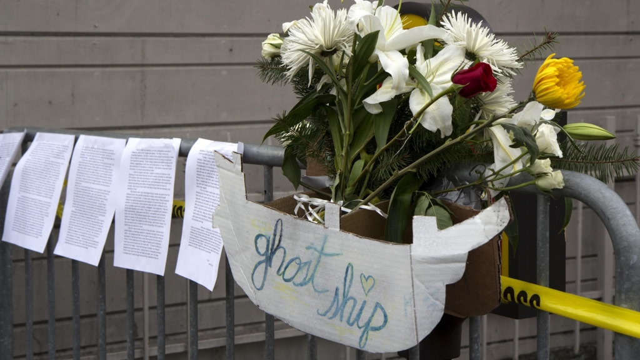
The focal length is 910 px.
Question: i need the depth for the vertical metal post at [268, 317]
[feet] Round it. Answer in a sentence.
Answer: Seen from the camera, the vertical metal post at [268, 317] lies at a depth of 6ft.

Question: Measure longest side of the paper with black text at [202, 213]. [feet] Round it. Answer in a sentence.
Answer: The length of the paper with black text at [202, 213] is about 1ft.

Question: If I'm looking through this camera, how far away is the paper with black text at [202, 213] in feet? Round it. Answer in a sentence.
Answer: The paper with black text at [202, 213] is at a depth of 6ft.

